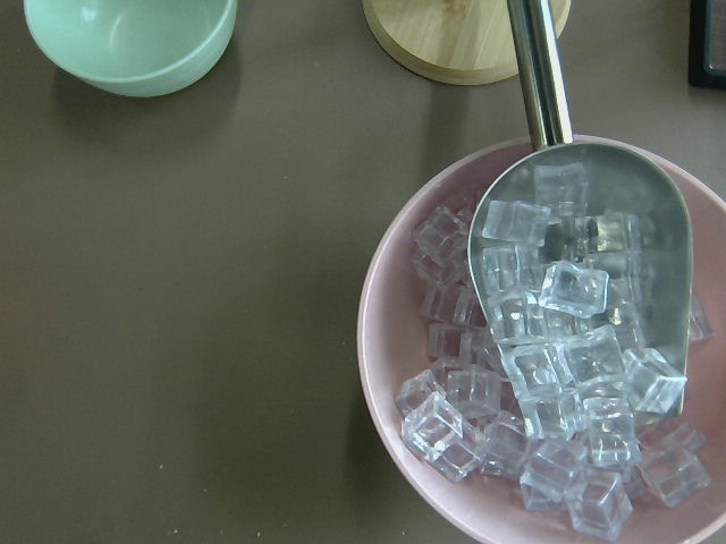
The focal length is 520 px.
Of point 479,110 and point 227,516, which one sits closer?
point 227,516

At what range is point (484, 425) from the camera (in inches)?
10.90

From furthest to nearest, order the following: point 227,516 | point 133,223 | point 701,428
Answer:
point 133,223, point 227,516, point 701,428

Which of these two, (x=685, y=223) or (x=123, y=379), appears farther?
(x=123, y=379)

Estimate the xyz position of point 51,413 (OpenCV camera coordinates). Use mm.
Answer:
(-202, 92, 338)

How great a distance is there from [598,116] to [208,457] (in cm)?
34.8

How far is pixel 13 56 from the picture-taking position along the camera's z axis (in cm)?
38.8

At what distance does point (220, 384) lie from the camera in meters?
0.339

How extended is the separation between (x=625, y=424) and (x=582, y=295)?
6.2 cm

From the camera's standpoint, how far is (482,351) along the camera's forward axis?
283 millimetres

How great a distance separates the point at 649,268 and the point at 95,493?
34.6 cm

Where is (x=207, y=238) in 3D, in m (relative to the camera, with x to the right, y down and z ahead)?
(-0.107, -0.022, 0.357)

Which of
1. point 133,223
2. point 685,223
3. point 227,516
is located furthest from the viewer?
point 133,223

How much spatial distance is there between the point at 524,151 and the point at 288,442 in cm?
22.2

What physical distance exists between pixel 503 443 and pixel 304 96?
0.264 metres

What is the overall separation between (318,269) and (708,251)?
0.224m

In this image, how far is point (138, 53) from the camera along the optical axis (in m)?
0.379

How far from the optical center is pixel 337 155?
366 mm

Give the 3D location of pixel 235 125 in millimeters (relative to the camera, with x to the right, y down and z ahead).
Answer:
(-92, -103, 372)

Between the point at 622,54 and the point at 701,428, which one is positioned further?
the point at 622,54

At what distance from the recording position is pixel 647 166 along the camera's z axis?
0.232 m

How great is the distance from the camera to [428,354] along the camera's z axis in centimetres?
32.1

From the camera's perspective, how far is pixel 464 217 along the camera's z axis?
0.289m
